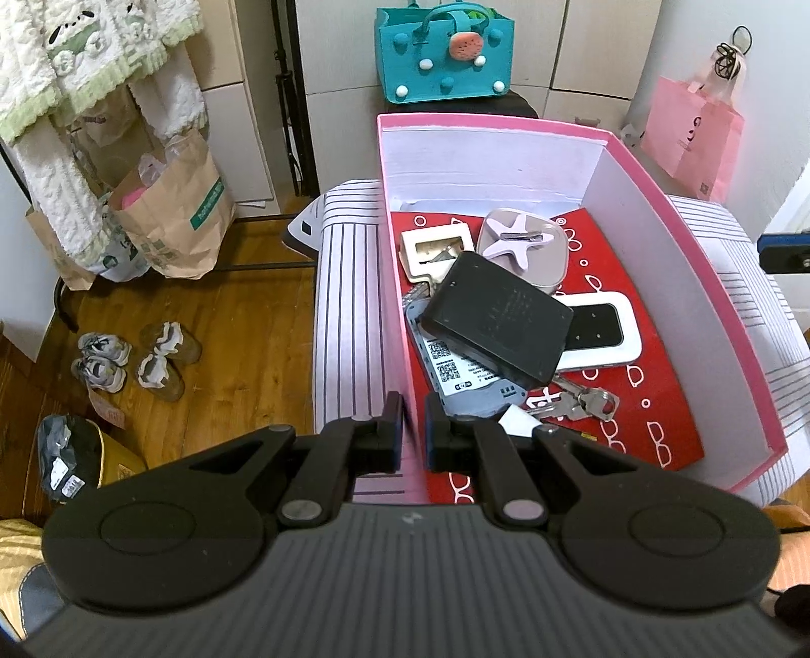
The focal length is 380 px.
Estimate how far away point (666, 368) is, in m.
0.234
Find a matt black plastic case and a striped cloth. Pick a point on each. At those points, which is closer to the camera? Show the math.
Matt black plastic case: at (499, 317), depth ~ 23.7 cm
Striped cloth: at (350, 304), depth ~ 29.1 cm
Comparison: 23.7 < 29.1
Answer: matt black plastic case
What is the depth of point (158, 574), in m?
0.038
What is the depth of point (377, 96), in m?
0.892
